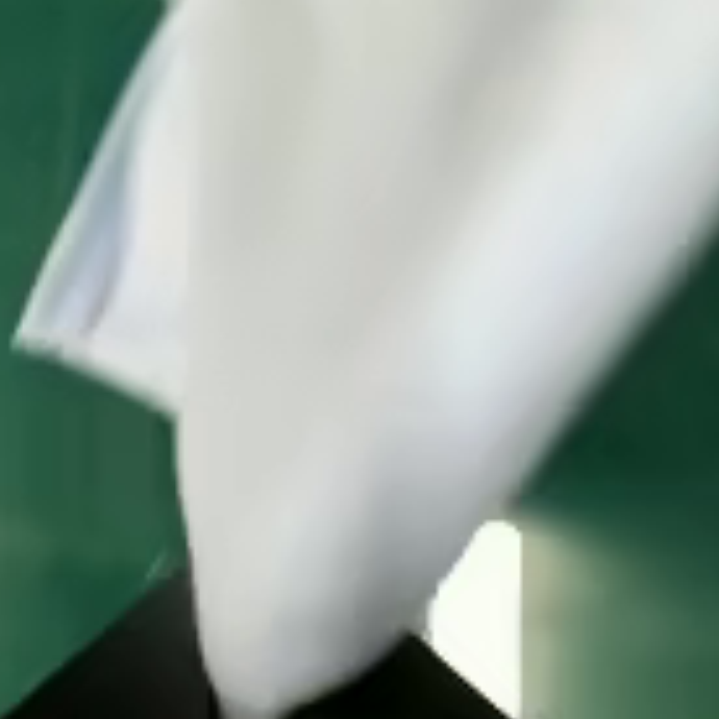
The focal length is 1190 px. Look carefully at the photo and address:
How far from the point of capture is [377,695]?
4.58 inches

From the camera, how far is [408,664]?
0.123 metres

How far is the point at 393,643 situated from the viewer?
0.425ft

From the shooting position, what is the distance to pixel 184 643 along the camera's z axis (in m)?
0.129

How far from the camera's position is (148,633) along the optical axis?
13.0cm

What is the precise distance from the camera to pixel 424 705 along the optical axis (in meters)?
0.114
